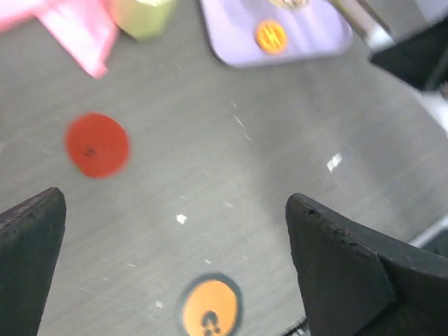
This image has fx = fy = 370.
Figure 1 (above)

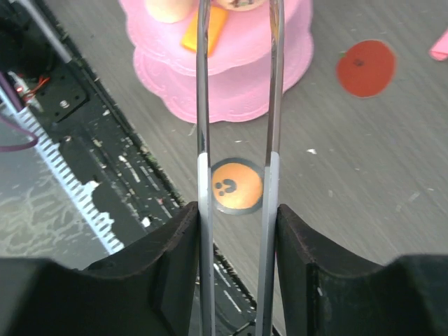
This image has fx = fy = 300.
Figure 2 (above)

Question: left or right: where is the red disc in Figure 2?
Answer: right

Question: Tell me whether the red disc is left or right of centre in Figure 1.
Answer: left

